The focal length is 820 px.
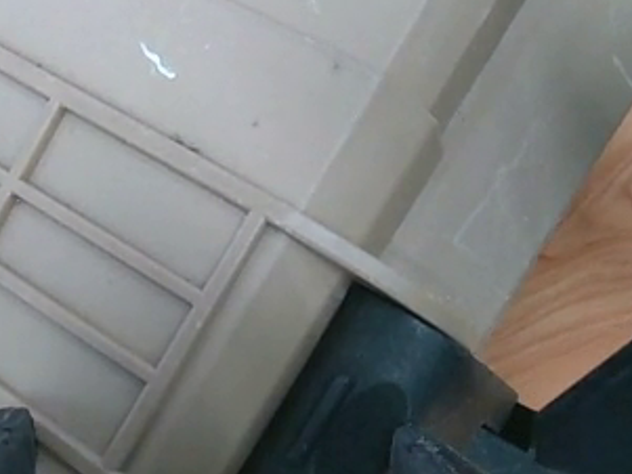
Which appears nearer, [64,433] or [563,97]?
[64,433]

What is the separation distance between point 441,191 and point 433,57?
0.028m

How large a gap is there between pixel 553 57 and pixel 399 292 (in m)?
0.059

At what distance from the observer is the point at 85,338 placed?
14.5 cm

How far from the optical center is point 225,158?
14.8 cm

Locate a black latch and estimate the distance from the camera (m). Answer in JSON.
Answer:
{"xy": [353, 437], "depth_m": 0.147}

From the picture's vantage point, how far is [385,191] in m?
0.152

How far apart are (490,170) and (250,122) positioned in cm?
5.1

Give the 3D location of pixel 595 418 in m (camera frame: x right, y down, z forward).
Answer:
(0.052, 0.034, 0.157)

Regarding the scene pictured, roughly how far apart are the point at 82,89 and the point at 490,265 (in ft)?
0.287

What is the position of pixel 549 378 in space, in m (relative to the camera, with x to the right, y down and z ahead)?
(0.092, 0.057, 0.336)

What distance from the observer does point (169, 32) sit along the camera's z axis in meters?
0.155

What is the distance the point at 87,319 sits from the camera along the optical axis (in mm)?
146

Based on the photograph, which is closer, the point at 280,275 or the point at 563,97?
the point at 280,275

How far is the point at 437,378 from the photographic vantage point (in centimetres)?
15.0

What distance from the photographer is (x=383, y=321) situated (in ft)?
0.488

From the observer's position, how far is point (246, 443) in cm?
14.6
